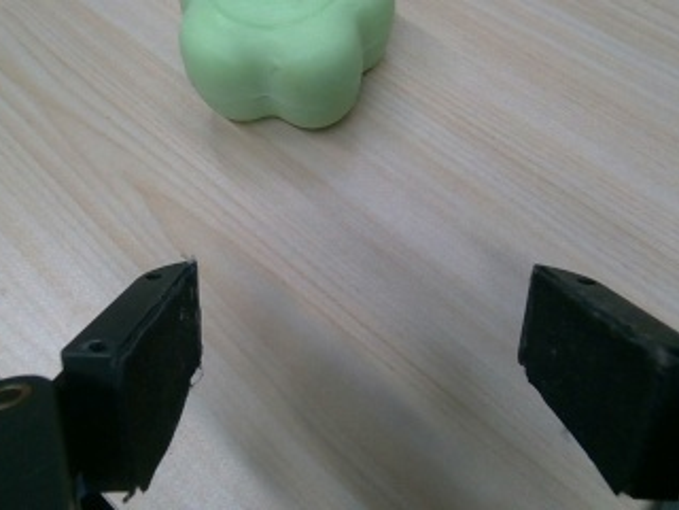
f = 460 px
<question>Could you estimate how far pixel 637,326 is from the camera?
(A) 14.2 centimeters (B) 54.9 centimeters (C) 7.2 centimeters (D) 27.9 centimeters</question>
<answer>C</answer>
<question>Could you estimate how far pixel 47,128 is from the camera?
(A) 9.2 centimeters (B) 25.1 centimeters (C) 5.6 centimeters (D) 15.2 centimeters</question>
<answer>D</answer>
<question>Could you estimate how far pixel 648,396 is from the camera?
(A) 6.7 centimeters (B) 3.2 centimeters (C) 1.6 centimeters (D) 0.7 centimeters</question>
<answer>A</answer>
